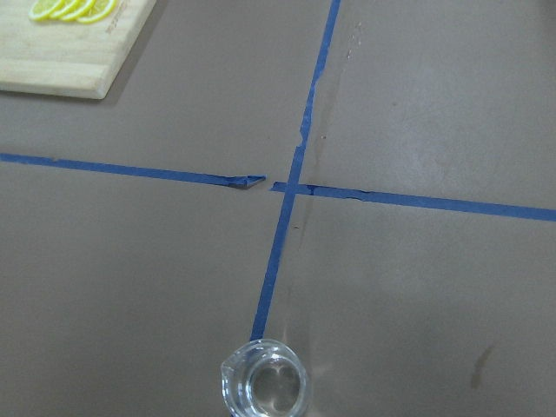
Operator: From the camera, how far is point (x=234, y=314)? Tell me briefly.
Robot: The estimated depth of point (x=234, y=314) from the camera is 12.7 in.
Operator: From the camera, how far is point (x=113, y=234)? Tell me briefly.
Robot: The estimated depth of point (x=113, y=234) from the camera is 14.8 in.
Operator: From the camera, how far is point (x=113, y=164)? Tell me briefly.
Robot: The estimated depth of point (x=113, y=164) from the camera is 16.3 in.
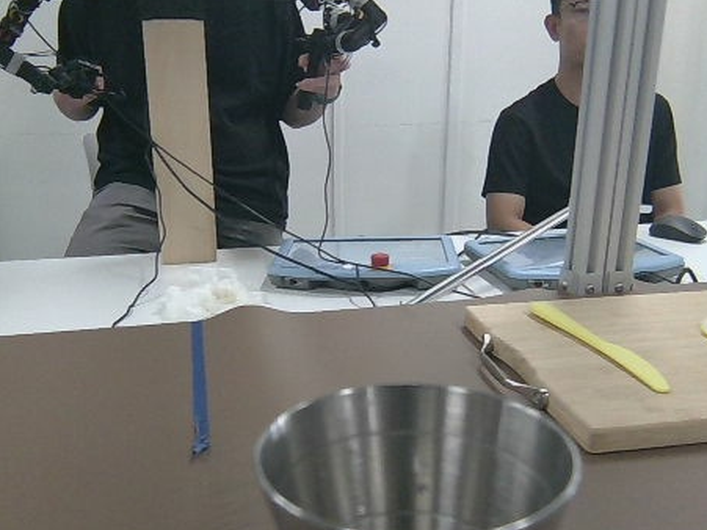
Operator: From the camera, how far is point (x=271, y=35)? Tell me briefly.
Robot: The estimated depth of point (x=271, y=35) from the camera is 61.2 in.
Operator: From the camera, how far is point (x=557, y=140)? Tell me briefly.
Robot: The estimated depth of point (x=557, y=140) from the camera is 70.4 in.
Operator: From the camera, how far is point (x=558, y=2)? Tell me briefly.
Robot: The estimated depth of point (x=558, y=2) from the camera is 70.1 in.
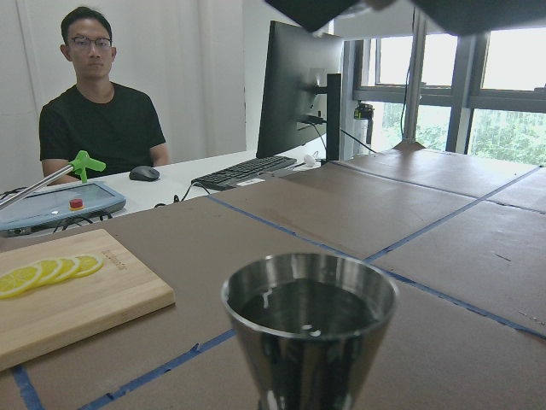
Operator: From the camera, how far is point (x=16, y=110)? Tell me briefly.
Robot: The estimated depth of point (x=16, y=110) from the camera is 85.6 in.
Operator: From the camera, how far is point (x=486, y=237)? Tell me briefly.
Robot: The estimated depth of point (x=486, y=237) from the camera is 24.6 in.
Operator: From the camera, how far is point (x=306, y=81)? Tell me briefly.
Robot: The estimated depth of point (x=306, y=81) from the camera is 43.0 in.
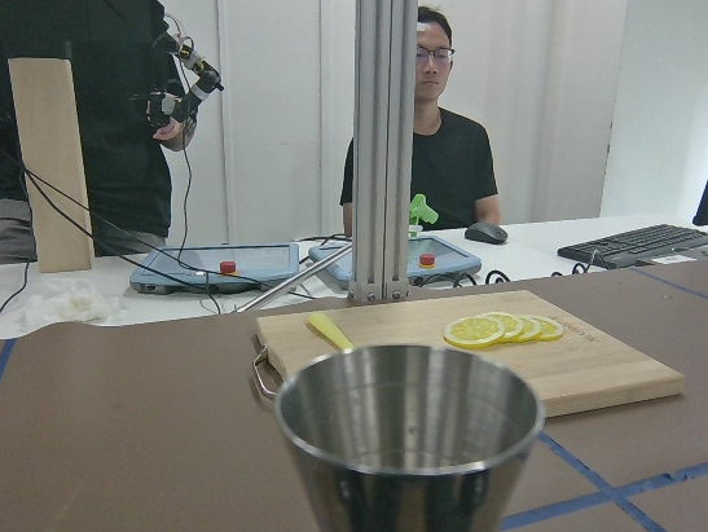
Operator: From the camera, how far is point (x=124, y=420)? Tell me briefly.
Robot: The estimated depth of point (x=124, y=420) from the camera is 18.4 in.
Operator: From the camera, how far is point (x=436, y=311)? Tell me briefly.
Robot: The estimated depth of point (x=436, y=311) from the camera is 25.6 in.
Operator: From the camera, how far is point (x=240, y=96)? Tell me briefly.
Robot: The estimated depth of point (x=240, y=96) from the camera is 97.2 in.
